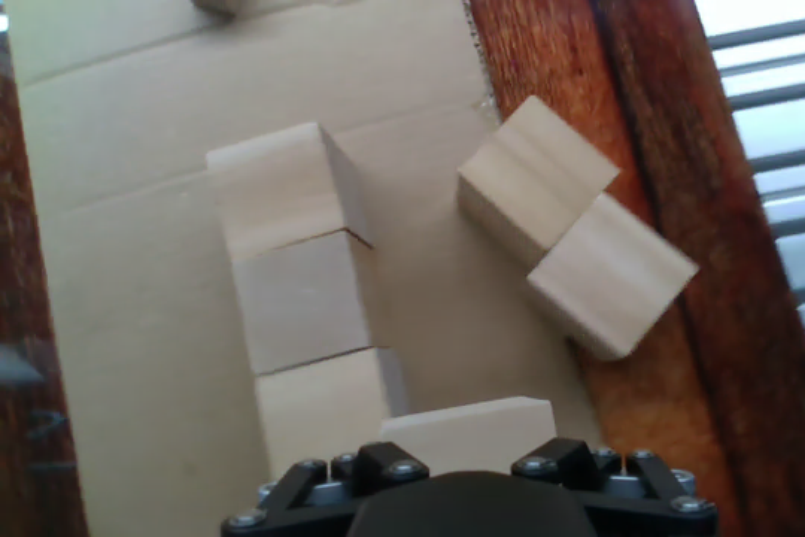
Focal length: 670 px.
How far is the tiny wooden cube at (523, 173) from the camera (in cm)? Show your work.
Actual size: about 5.9 cm
Edges: (487, 141), (575, 220)
Size in the image = sqrt((575 - 487)^2 + (220 - 141)^2) = 118 px
Distance = focal length * actual size / size in the image = 670 * 5.9 / 118 = 33.5 cm
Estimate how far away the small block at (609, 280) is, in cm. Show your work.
Actual size: about 6.0 cm
Edges: (560, 240), (656, 318)
Size in the image = sqrt((656 - 560)^2 + (318 - 240)^2) = 124 px
Distance = focal length * actual size / size in the image = 670 * 6.0 / 124 = 32.4 cm
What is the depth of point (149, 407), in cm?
39.1
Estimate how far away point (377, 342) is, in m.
0.346
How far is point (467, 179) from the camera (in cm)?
33.7
